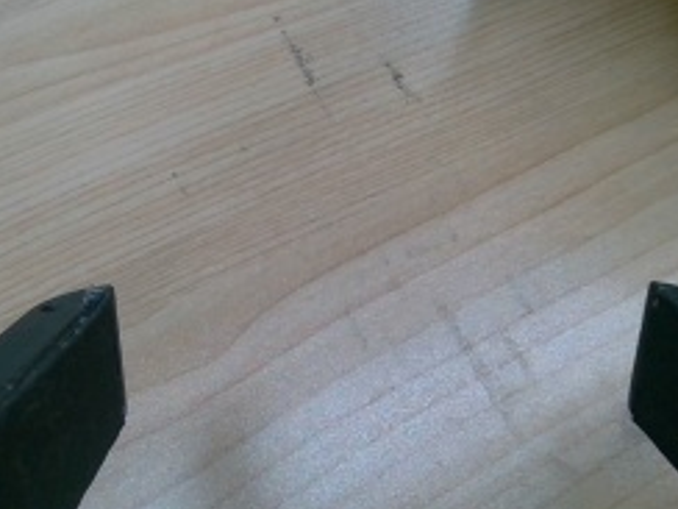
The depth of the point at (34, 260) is 15.0 cm.
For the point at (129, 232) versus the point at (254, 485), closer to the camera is the point at (254, 485).
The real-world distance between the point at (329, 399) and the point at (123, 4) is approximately 14.1 cm.
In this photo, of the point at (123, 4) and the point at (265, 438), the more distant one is the point at (123, 4).
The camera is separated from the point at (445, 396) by 12.6 cm.
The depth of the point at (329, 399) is 12.8 cm.
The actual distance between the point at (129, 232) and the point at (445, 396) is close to 8.7 cm.
